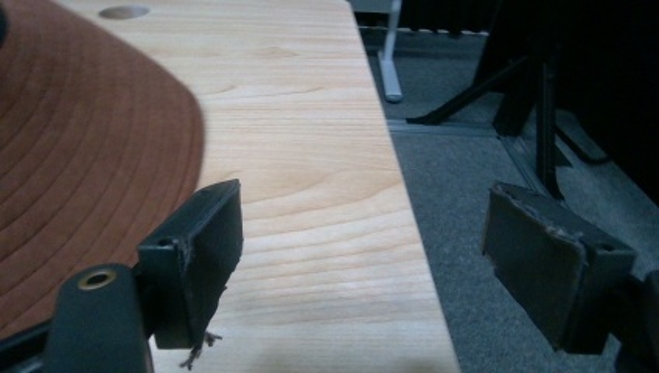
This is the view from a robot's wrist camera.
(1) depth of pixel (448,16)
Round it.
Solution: Pixel (448,16) sits about 199 cm away.
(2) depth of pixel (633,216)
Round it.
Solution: Pixel (633,216) sits about 100 cm away.
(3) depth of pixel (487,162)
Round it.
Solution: Pixel (487,162) sits about 117 cm away.
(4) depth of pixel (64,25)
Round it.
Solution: Pixel (64,25) sits about 18 cm away.
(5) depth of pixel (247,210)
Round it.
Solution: Pixel (247,210) sits about 16 cm away.
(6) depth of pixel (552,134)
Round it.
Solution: Pixel (552,134) sits about 107 cm away.
